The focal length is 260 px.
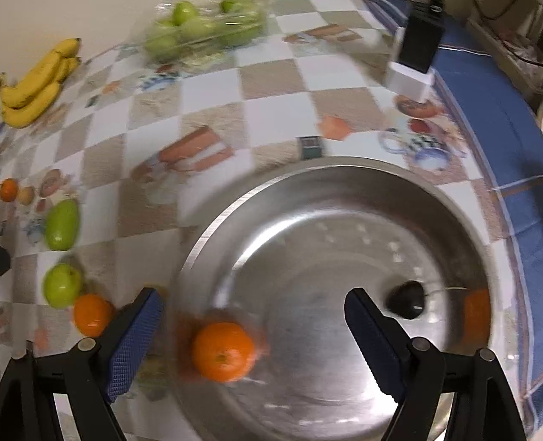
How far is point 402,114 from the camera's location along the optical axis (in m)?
0.22

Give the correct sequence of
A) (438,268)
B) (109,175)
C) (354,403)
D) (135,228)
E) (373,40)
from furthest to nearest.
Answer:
1. (373,40)
2. (109,175)
3. (135,228)
4. (438,268)
5. (354,403)

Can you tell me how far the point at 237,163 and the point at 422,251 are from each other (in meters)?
0.17

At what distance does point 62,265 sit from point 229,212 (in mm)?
165

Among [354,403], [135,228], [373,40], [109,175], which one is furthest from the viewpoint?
[373,40]

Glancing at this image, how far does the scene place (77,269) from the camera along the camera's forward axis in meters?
0.20

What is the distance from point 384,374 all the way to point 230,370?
10.1 cm

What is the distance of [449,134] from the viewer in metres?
0.21

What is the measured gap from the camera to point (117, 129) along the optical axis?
24.9 cm

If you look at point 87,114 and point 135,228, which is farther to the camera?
point 87,114

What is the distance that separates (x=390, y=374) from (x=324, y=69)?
0.925 ft

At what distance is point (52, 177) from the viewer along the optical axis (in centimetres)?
24.4

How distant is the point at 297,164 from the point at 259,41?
8.45 inches

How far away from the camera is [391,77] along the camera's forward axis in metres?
0.22

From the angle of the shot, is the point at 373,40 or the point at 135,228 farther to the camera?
the point at 373,40

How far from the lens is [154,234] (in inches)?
8.05

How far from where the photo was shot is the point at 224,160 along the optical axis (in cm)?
21.9

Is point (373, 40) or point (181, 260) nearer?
point (181, 260)

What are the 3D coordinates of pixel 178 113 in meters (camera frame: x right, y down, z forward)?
(-0.096, -0.112, 0.244)

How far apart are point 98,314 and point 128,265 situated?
5.2cm

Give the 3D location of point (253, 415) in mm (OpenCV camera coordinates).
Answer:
(-10, 141, 150)

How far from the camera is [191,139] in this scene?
0.23 m

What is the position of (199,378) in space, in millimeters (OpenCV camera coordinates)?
(-47, 107, 148)
